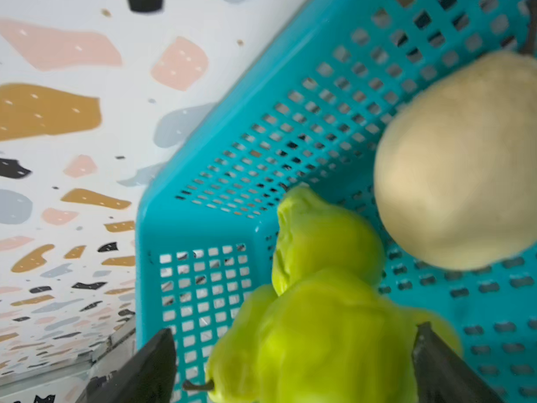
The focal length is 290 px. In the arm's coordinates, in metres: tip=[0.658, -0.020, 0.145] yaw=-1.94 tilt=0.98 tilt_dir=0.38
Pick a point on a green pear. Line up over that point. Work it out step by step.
Green pear: at (327, 351)
Where the gripper would land: (369, 318)
Gap right in the image ≈ -0.011 m
Gap up in the image ≈ -0.012 m
Image right, in the arm's axes = (cos(yaw), sin(yaw)) = (cos(-1.94), sin(-1.94)) = (-0.361, -0.933)
Image up, in the arm's axes = (-sin(yaw), cos(yaw)) = (0.933, -0.361)
Move = gap right × image right + gap up × image up = -0.011 × (-0.361, -0.933) + (-0.012) × (0.933, -0.361) = (-0.007, 0.015) m
New position = tip + move = (0.658, -0.020) + (-0.007, 0.015) = (0.651, -0.005) m
Length of the move = √((-0.007)² + 0.015²) = 0.017 m
Lined up already (within 0.02 m)? 0.017 < 0.02, so yes
